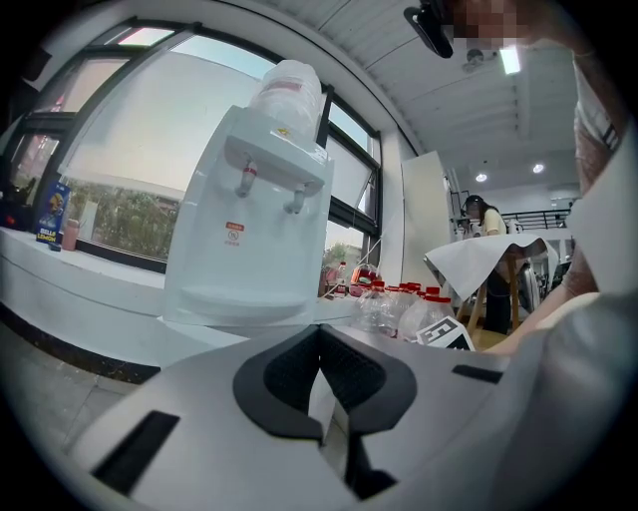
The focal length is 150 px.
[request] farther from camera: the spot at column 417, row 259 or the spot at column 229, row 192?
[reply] It would be the spot at column 417, row 259.
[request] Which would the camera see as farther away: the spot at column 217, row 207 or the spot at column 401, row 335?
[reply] The spot at column 401, row 335, it's more distant.
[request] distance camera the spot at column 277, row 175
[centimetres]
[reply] It's roughly 30.1 cm from the lens.
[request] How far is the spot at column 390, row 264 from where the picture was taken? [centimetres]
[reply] Depth: 136.1 cm.
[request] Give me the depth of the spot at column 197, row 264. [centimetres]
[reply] About 21.6 cm from the camera.
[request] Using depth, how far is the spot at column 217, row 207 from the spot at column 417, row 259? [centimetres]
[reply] Roughly 142.1 cm in a straight line.
